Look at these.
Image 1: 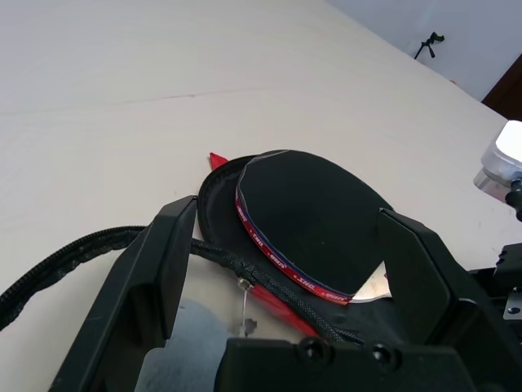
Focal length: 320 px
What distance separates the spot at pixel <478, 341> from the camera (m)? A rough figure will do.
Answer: 0.08 metres
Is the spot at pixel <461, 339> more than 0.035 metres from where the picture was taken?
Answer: Yes
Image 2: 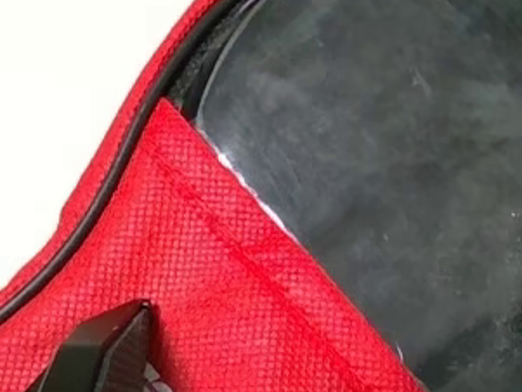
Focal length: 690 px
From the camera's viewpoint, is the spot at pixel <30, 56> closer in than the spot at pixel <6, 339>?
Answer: No
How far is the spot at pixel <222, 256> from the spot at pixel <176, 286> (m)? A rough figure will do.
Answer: 0.01 metres
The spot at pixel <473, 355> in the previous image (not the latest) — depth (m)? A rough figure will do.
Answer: 0.08 metres
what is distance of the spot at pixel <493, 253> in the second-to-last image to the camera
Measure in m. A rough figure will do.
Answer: 0.33 metres
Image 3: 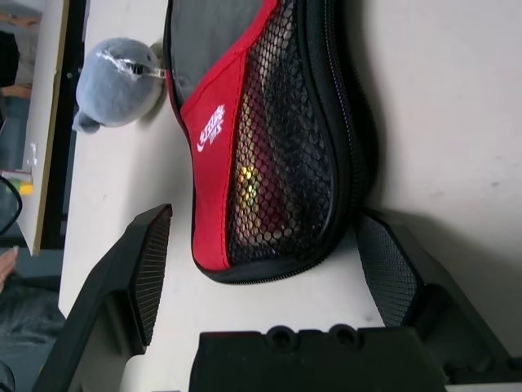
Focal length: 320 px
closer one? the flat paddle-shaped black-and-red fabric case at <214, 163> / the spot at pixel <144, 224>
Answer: The spot at pixel <144, 224>
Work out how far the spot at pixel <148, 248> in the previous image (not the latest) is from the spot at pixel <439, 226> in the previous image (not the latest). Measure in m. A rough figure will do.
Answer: 0.06 metres
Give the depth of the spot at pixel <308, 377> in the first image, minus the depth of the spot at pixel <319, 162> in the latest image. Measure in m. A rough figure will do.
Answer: -0.08 metres
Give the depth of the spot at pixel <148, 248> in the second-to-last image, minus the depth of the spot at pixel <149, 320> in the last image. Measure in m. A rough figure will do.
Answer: 0.04 metres
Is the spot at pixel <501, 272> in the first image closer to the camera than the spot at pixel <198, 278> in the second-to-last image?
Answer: No
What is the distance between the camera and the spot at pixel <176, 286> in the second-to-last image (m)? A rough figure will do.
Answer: 0.13 metres
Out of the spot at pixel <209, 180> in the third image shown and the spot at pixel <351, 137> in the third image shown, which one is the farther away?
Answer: The spot at pixel <209, 180> in the third image shown
